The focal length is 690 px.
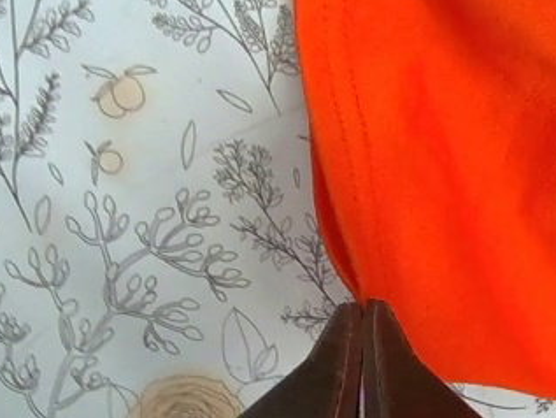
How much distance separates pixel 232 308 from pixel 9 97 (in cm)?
8.7

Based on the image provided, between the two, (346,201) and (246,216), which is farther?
(246,216)

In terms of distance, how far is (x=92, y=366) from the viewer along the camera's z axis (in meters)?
0.223

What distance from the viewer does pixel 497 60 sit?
0.185 m

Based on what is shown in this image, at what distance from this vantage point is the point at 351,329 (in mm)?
122

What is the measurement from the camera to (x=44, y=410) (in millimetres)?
227

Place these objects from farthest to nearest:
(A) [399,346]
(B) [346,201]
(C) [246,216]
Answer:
(C) [246,216]
(B) [346,201]
(A) [399,346]

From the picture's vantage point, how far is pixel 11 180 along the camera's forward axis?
209 millimetres

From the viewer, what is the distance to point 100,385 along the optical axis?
22.4cm

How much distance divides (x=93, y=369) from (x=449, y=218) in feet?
0.394

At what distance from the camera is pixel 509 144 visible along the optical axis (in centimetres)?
19.4

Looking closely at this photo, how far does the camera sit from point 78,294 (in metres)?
0.217

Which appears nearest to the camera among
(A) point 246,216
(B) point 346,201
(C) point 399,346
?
(C) point 399,346

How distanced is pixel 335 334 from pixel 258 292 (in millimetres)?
97

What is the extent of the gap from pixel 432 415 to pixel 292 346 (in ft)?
0.454

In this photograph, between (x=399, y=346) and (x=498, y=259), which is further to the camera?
(x=498, y=259)

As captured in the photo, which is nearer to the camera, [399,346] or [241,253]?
[399,346]

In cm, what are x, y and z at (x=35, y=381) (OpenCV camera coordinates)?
(-7.5, 5.4, 22.4)

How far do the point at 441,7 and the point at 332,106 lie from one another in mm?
40

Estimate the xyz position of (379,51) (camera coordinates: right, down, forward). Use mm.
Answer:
(28, -43, 190)

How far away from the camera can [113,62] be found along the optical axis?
0.200 meters

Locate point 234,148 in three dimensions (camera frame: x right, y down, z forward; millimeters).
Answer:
(-12, -17, 205)

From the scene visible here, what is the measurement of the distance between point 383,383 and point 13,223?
0.151 meters
